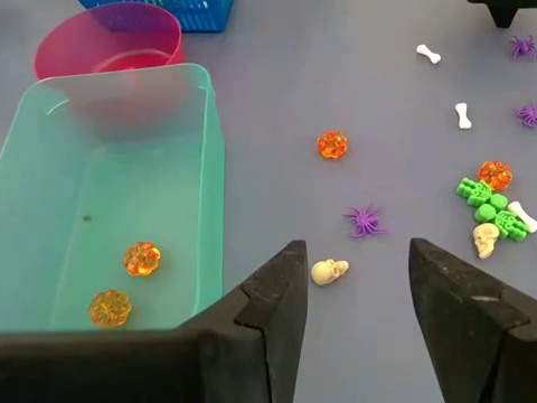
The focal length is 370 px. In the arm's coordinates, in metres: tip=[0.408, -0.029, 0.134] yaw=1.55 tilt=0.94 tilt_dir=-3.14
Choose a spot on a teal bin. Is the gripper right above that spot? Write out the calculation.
Teal bin: pixel (16, 213)
Going straight down, the gripper lands at: (346, 350)
Error right in the image ≈ -0.201 m
Error up in the image ≈ 0.070 m
Image right, in the arm's axes = (cos(yaw), sin(yaw)) = (cos(1.55), sin(1.55)) = (0.021, 1.000)
Image up, in the arm's axes = (-sin(yaw), cos(yaw)) = (-1.000, 0.021)
Move = error right × image right + error up × image up = -0.201 × (0.021, 1.000) + 0.070 × (-1.000, 0.021) = (-0.074, -0.200) m
New position = tip + move = (0.408, -0.029) + (-0.074, -0.200) = (0.334, -0.229) m
Length of the move = √((-0.074)² + (-0.200)²) = 0.213 m
Lined up (within 0.02 m)? 0.213 ≥ 0.02, so no
